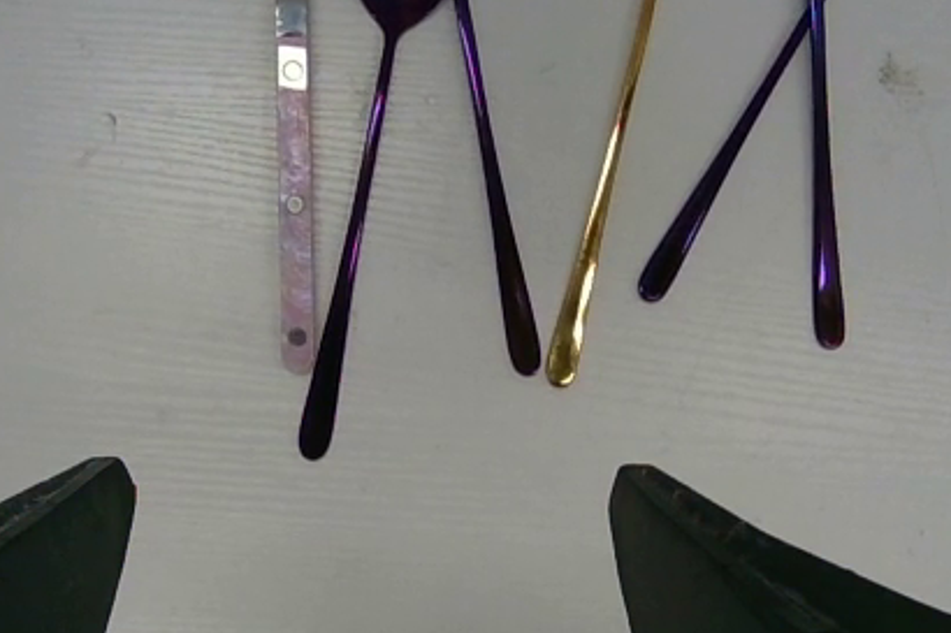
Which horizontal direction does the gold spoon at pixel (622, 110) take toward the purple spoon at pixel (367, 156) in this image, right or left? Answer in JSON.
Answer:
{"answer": "left"}
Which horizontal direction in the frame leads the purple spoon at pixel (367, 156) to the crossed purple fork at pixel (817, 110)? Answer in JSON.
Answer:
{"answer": "right"}
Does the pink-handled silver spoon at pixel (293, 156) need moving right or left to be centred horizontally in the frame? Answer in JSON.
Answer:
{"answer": "right"}
